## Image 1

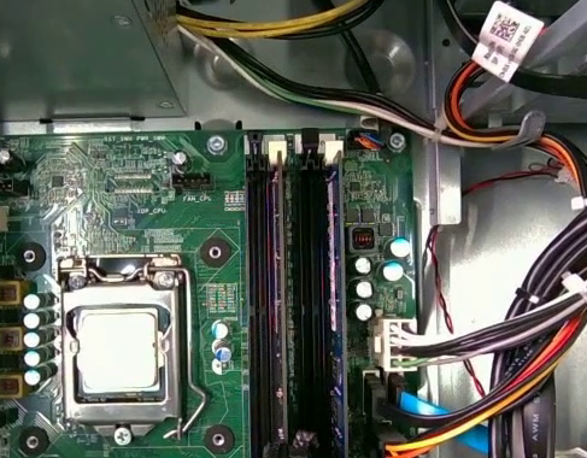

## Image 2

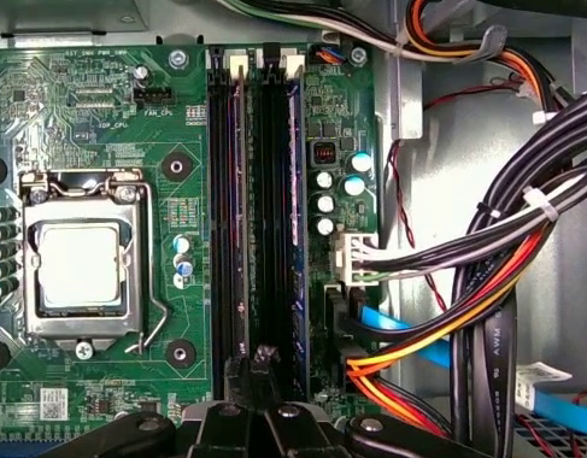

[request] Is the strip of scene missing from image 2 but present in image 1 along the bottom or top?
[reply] Top.
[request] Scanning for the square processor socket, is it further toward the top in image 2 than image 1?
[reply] Yes.
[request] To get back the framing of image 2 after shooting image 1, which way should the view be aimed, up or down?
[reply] Down.
